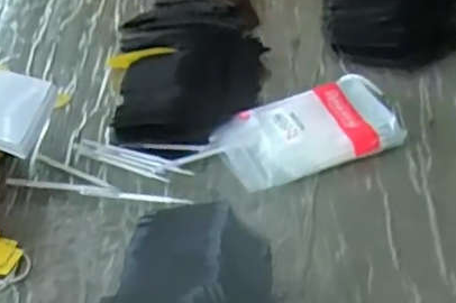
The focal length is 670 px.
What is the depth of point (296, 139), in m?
0.645
